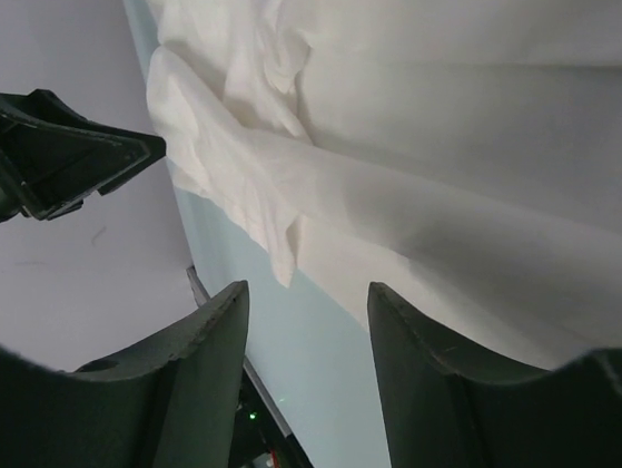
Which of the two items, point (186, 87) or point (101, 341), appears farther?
point (101, 341)

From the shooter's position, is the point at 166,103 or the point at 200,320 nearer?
the point at 200,320

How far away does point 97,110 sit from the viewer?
571 millimetres

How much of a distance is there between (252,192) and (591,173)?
0.640ft

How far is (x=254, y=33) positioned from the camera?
0.654 ft

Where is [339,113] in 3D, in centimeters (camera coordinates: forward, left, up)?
(16.6, -1.1, 4.6)

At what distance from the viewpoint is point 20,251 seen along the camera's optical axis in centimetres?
61.8

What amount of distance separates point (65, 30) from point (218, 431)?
573 mm

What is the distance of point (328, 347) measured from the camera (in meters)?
0.283

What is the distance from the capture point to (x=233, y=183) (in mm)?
281

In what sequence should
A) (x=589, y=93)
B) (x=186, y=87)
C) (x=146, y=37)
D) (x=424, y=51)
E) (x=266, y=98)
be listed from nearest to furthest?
(x=589, y=93) < (x=424, y=51) < (x=266, y=98) < (x=186, y=87) < (x=146, y=37)

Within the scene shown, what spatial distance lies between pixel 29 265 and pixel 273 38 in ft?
2.021

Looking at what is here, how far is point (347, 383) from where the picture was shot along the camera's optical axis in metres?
0.276

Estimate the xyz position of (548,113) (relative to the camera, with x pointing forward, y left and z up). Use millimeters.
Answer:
(94, -52, 27)

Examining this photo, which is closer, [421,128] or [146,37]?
[421,128]

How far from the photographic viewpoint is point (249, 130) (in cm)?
23.3

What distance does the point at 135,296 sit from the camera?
747mm

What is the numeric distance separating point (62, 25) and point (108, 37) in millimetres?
50

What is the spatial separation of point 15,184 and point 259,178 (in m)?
0.192

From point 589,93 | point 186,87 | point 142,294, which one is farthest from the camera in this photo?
point 142,294

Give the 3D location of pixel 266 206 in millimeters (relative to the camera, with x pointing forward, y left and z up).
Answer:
(249, 25, 16)

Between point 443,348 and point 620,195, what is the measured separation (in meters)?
0.048

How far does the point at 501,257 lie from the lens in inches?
4.80
